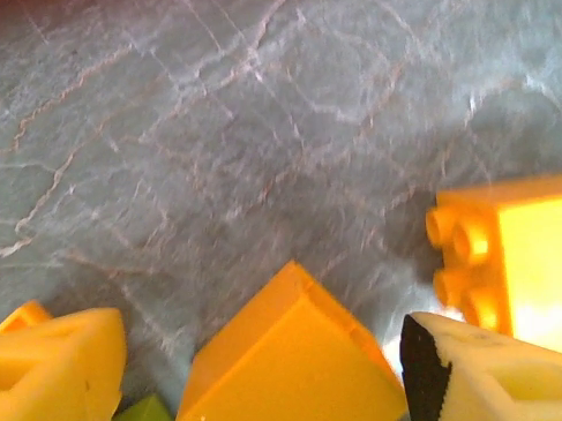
- Tell me whether the orange-yellow studded plastic brick seen at (294, 374) is above or below the gripper axis in the wrist view, and how far.
- Down: 0.3cm.
- How far do the fingertips need to slide left or right to match up with the orange-yellow studded plastic brick seen at (294, 374)?
- Right: 0.7cm.
